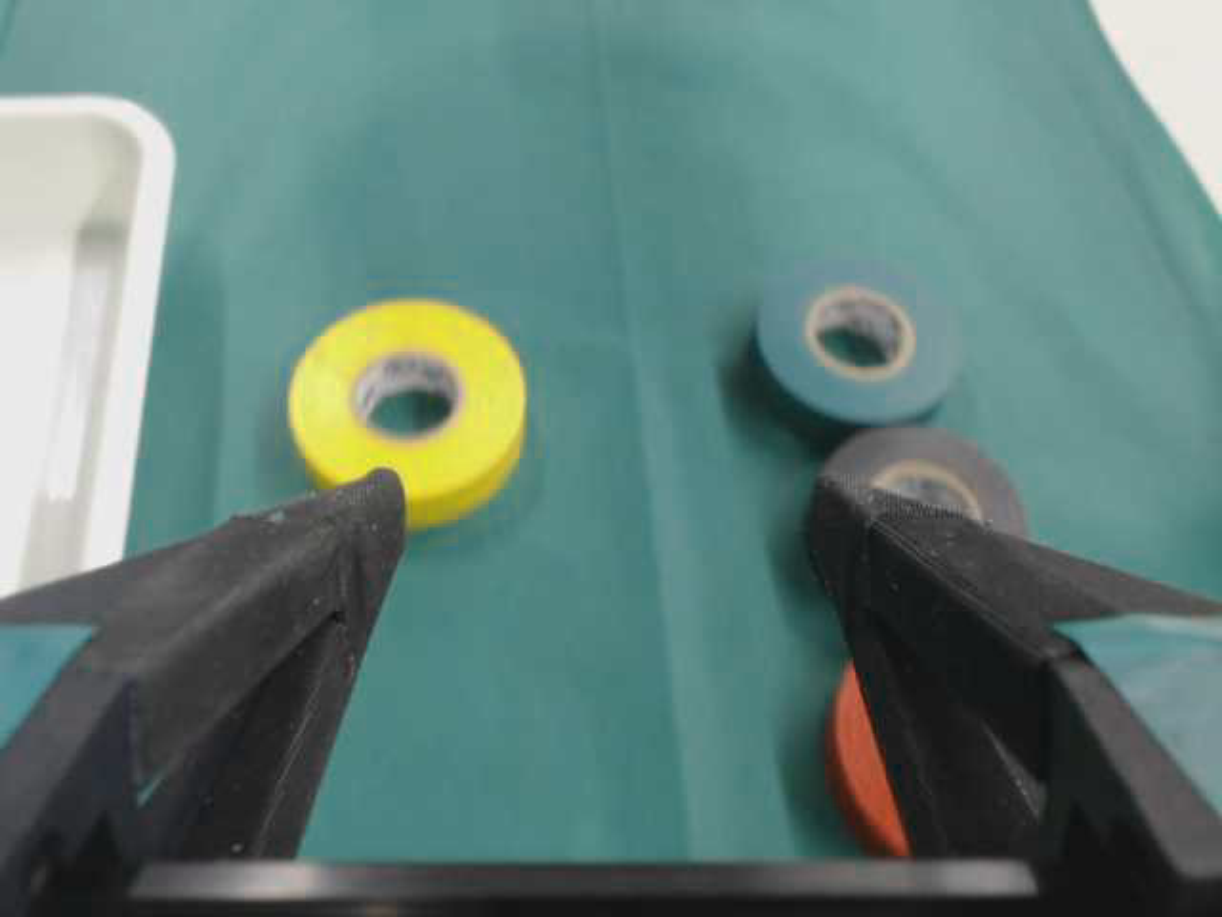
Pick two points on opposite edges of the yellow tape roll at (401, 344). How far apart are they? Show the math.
Real span ≈ 7.8 cm
Edge pixels: (302, 357), (518, 454)
Span in the image = √((518 − 302)² + (454 − 357)²) = 237 px
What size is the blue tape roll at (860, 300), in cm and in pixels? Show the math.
Real span ≈ 6.8 cm
Edge pixels: (772, 292), (942, 395)
Span in the image = √((942 − 772)² + (395 − 292)²) = 199 px
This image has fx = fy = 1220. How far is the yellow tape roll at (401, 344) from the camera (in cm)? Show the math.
Depth = focal length × real span / span in the image = 1220 × 7.8 / 237 = 40.2 cm
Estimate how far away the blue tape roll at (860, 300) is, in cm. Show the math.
Depth = focal length × real span / span in the image = 1220 × 6.8 / 199 = 41.7 cm
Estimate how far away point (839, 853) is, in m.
0.34
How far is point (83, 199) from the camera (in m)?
0.43
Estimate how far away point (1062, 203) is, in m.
0.48
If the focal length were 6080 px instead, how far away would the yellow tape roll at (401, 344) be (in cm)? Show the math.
Depth = focal length × real span / span in the image = 6080 × 7.8 / 237 = 200.1 cm
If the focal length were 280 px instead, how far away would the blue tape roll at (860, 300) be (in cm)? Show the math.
Depth = focal length × real span / span in the image = 280 × 6.8 / 199 = 9.6 cm
